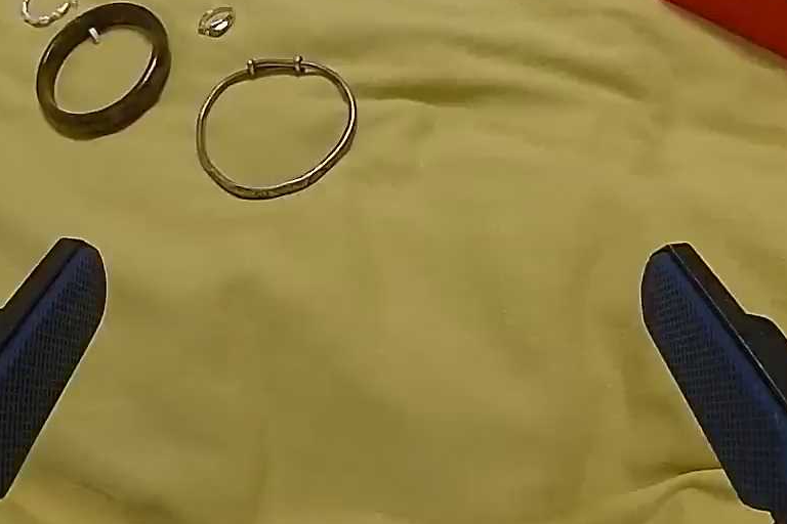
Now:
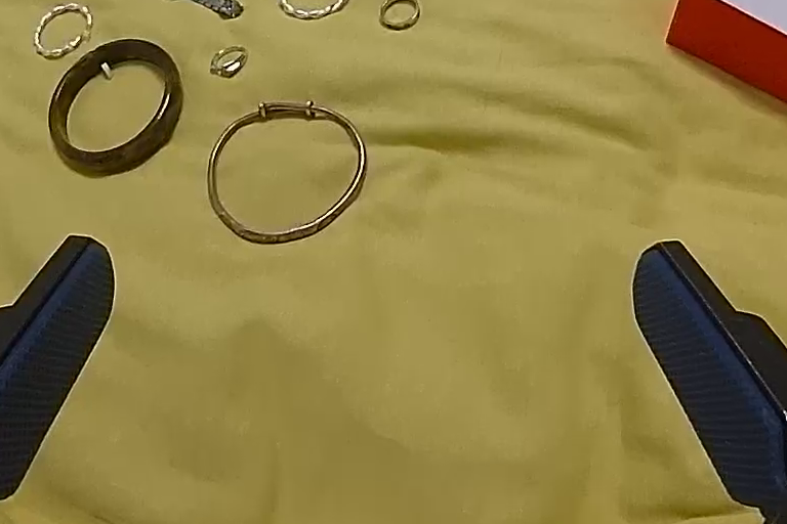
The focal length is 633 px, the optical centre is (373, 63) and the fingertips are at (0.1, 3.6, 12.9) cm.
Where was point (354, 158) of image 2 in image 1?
[344, 112]
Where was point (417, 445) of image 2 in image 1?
[413, 405]
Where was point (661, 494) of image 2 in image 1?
[663, 452]
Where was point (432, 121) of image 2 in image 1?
[423, 73]
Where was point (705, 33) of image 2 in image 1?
out of view
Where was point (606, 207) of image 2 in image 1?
[603, 157]
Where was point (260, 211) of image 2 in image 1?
[249, 166]
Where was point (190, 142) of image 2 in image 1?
[177, 102]
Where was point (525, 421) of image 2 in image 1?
[525, 381]
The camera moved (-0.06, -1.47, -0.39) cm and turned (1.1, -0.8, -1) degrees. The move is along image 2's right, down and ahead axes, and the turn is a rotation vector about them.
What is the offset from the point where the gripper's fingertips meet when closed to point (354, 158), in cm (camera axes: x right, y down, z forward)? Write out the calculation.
In image 1: (344, 112)
Lens distortion: small
Without the rotation = (344, 112) rotated by (-1.1, 0.8, 1) degrees = (352, 124)
Shift in y = 124 − 158 = -34 px
Pixels from centre = 124 − 63 = 61 px
Depth = (focal length × move down − pixels from centre × move ahead) ÷ shift = (633 × (-1.47) − 61 × (-0.39)) ÷ (-34) = (-930.51 − (-23.79)) ÷ (-34) = -906.72 ÷ (-34) = 26.7 cm
Right of the camera = (x − centre x) × depth ÷ focal length = (354 − 373) × 26.7 ÷ 633 = -0.8 cm
Down from the camera = (y − centre y) × depth ÷ focal length = (158 − 63) × 26.7 ÷ 633 = 4.0 cm
From the fingertips = (right, down, depth) − fingertips = (-0.8, 4.0, 26.7) − (0.1, 3.6, 12.9) = (-0.9, 0.4, 13.8) cm
Between the fingers? no
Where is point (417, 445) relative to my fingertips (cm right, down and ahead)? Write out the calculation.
In image 1: (413, 405)
Lens distortion: too large to triangulate
Estimated depth ≈ 17.9 cm
Right of the camera ≈ 1.4 cm
Down from the camera ≈ 12.5 cm
From the fingertips = (right, down, depth) − fingertips = (1.4, 12.5, 17.9) − (0.1, 3.6, 12.9) = (1.3, 8.9, 5.0) cm
Between the fingers? no
